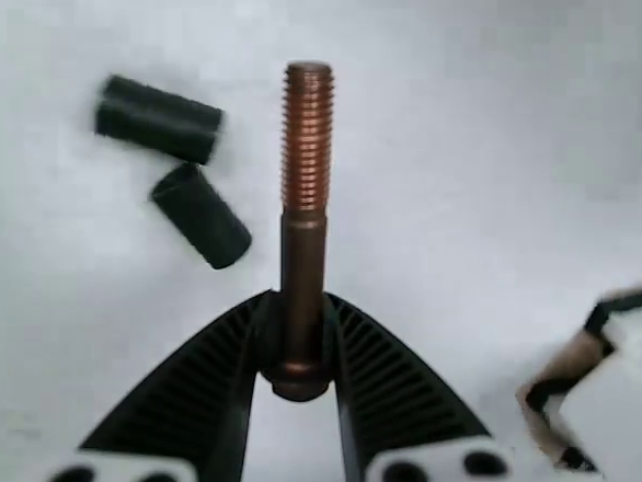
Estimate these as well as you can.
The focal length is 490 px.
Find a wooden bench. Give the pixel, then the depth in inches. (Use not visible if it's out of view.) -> not visible
At which pixel can you see the copper bolt, and how far away, in inches? (Use not visible if it's out of view.) -> column 305, row 194, 4 in
I want to know how far the surface at column 221, row 180 is from the camera. A rough figure will do. -> 7 in or so.
